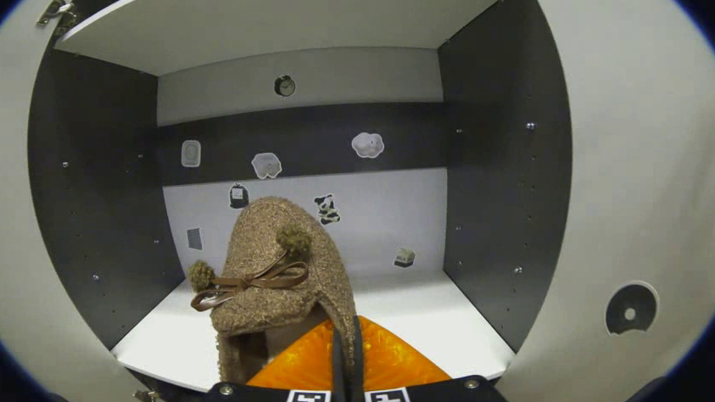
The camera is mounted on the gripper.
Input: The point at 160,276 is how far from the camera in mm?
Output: Its depth is about 385 mm.
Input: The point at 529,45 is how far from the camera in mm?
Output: Its depth is about 182 mm.
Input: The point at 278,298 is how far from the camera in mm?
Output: Its depth is about 122 mm.
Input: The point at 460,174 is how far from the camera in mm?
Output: Its depth is about 414 mm.
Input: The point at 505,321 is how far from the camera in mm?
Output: Its depth is about 271 mm.
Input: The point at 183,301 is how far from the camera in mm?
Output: Its depth is about 380 mm.
